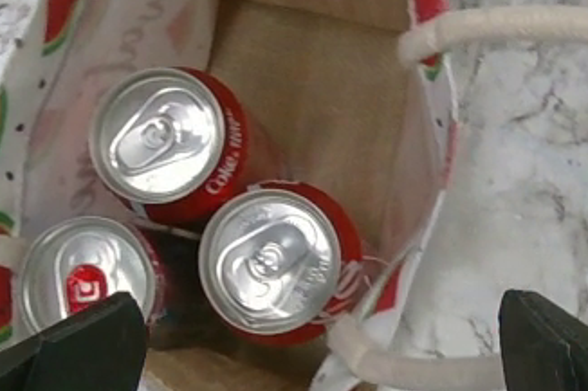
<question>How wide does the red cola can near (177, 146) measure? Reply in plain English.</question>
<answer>Best guess: 6 centimeters.</answer>
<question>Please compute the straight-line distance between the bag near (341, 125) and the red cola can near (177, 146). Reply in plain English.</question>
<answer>Looks like 13 centimeters.</answer>
